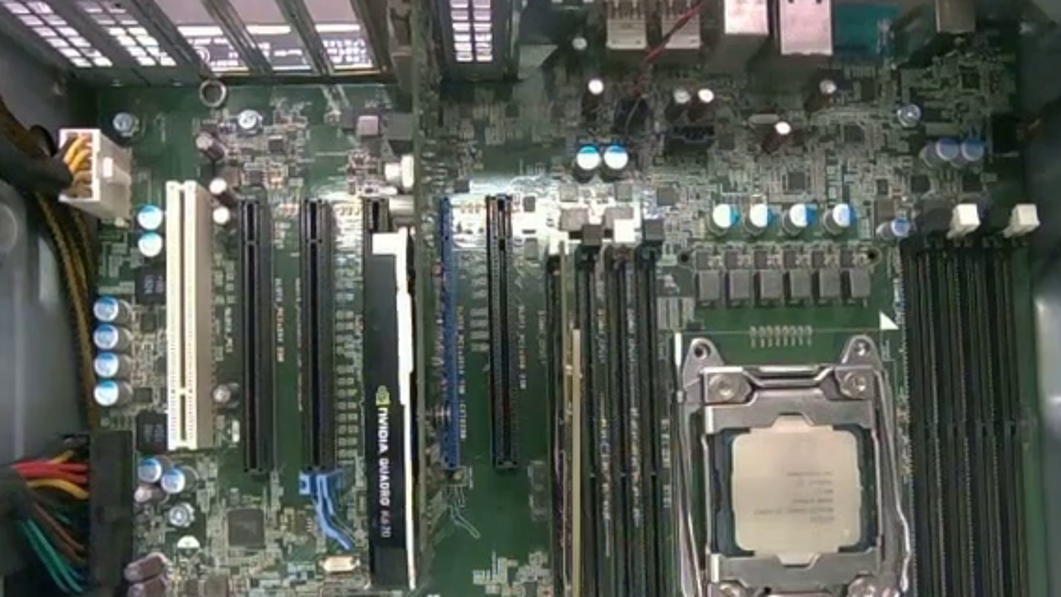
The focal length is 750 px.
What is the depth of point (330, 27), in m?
0.220
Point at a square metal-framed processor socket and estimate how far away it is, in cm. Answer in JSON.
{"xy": [792, 493], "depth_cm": 24.5}
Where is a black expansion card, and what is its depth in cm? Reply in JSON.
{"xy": [388, 410], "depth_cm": 18.0}
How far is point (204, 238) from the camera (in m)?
0.241
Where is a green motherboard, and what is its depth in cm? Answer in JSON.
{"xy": [470, 558], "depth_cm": 24.8}
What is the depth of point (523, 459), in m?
0.250
